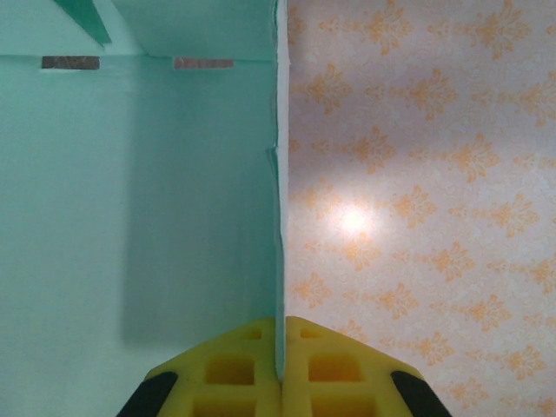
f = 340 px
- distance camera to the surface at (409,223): 17.9 inches
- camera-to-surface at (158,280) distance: 3.9 inches
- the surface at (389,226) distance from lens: 18.2 inches
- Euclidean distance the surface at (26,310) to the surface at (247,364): 2.8 inches
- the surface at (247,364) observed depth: 2.8 inches
